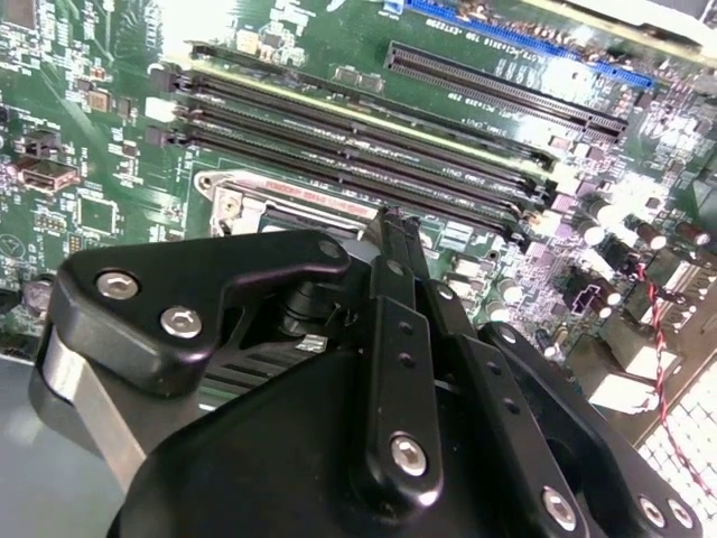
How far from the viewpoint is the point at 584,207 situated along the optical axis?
0.597 ft

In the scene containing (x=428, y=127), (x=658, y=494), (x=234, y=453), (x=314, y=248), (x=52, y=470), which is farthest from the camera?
(x=52, y=470)

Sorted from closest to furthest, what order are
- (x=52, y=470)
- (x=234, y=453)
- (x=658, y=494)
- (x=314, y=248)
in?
(x=234, y=453) → (x=658, y=494) → (x=314, y=248) → (x=52, y=470)

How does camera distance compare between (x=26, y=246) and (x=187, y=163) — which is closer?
(x=187, y=163)

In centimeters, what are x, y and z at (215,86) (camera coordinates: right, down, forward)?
(-5.2, -6.5, 16.0)

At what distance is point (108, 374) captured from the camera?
2.77 inches

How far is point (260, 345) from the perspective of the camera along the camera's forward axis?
103 mm

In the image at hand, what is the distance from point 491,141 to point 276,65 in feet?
0.277

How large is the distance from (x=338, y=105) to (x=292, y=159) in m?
0.027

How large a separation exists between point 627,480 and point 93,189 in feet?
0.682

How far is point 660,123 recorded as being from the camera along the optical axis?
165 millimetres

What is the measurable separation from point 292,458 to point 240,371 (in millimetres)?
176

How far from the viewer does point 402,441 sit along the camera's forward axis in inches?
2.57

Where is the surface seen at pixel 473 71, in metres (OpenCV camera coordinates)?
(0.040, -0.068, 0.153)

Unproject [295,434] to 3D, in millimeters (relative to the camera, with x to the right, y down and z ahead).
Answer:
(-9, 25, 67)

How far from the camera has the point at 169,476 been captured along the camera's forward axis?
0.177 feet

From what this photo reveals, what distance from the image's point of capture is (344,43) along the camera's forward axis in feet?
0.513

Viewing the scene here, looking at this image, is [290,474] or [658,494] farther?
[658,494]

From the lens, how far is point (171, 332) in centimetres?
6.9

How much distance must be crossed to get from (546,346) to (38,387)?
0.189m

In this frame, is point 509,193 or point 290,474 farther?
point 509,193

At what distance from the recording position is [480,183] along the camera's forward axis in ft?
0.572

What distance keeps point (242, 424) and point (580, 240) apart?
17.0 centimetres
